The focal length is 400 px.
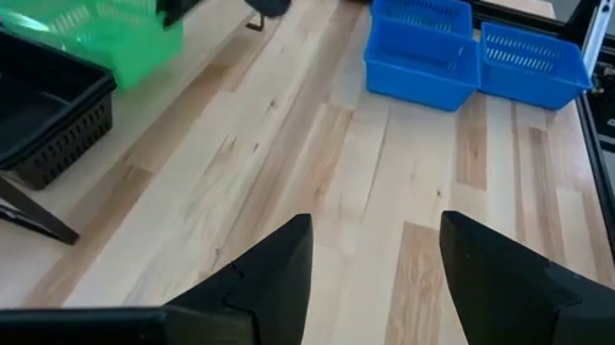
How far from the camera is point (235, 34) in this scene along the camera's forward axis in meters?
0.540

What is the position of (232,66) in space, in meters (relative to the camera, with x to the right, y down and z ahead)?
(-0.102, -0.145, 0.548)

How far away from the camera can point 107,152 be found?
38.3cm

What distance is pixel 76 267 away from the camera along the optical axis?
0.360 meters

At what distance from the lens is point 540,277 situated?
0.065 meters

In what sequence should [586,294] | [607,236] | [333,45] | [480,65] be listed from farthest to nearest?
[333,45]
[480,65]
[607,236]
[586,294]

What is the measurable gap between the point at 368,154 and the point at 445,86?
0.140 m

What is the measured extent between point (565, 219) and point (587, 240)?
0.031m

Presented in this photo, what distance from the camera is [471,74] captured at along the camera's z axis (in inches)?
20.76

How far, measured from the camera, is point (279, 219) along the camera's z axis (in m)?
0.407

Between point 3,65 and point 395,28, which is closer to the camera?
point 3,65

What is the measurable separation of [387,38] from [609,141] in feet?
1.813

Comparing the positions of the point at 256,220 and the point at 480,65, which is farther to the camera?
the point at 480,65

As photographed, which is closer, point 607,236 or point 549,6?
point 607,236

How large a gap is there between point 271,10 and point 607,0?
569 millimetres

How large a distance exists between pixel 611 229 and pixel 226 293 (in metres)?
0.520

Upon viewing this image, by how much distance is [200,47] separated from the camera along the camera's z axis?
1.625 ft

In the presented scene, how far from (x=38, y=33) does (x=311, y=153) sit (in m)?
0.296

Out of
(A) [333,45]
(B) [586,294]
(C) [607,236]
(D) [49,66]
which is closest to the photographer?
(B) [586,294]

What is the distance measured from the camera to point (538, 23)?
690mm

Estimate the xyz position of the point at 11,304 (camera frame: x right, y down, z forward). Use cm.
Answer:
(-23.5, 10.5, 33.7)

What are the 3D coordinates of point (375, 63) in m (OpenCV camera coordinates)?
(0.087, -0.139, 0.495)

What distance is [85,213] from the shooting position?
0.387 m
